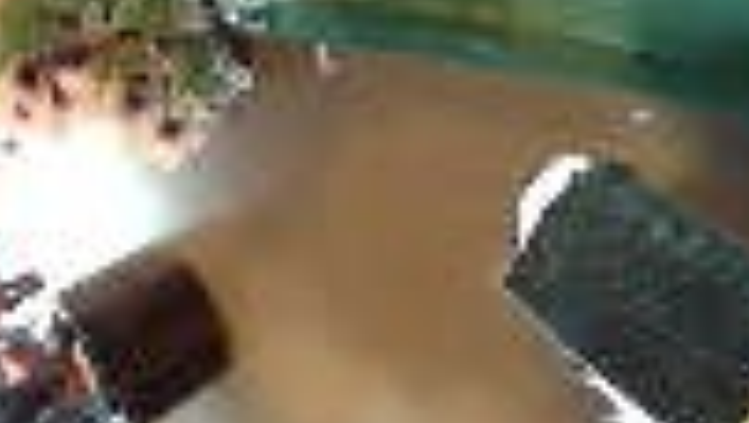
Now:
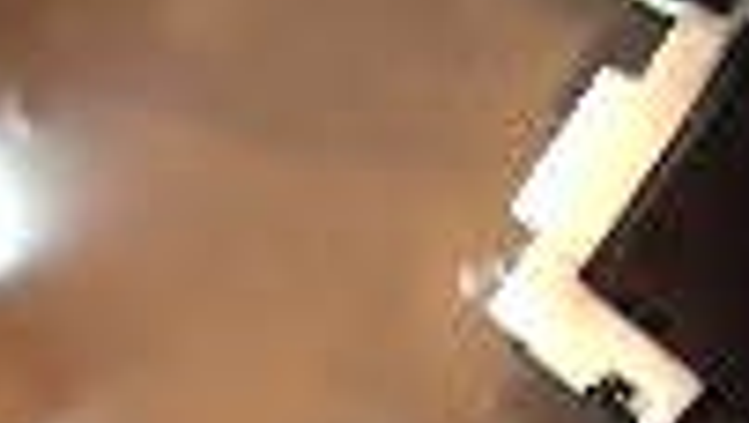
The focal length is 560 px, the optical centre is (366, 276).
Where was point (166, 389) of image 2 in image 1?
[422, 247]
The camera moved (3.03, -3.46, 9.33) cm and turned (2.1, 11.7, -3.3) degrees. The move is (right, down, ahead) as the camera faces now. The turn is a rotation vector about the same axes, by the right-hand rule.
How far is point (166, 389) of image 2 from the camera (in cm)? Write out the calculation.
In image 1: (422, 247)
Lens distortion: too large to triangulate
Depth ≈ 14.8 cm
